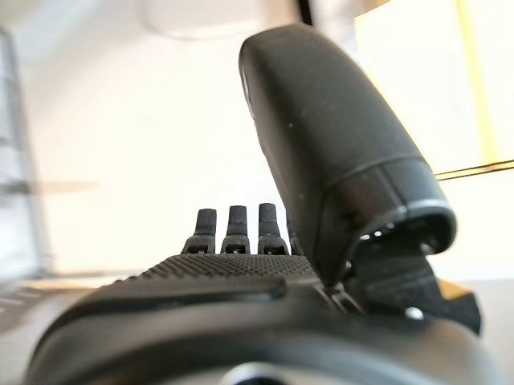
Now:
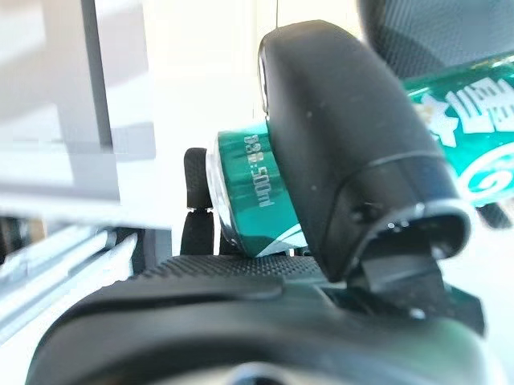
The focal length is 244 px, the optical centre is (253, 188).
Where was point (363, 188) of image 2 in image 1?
on the gripper
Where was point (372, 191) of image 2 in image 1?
on the gripper
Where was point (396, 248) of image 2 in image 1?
on the gripper
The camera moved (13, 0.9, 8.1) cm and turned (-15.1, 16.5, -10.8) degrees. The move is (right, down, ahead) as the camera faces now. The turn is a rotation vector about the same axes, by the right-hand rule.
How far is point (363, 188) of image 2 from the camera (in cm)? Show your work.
Same point in image 1: it moves with the camera, so can't triangulate
Estimated depth ≈ 4.3 cm
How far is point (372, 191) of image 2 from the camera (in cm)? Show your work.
Same point in image 1: it moves with the camera, so can't triangulate
Estimated depth ≈ 4.2 cm
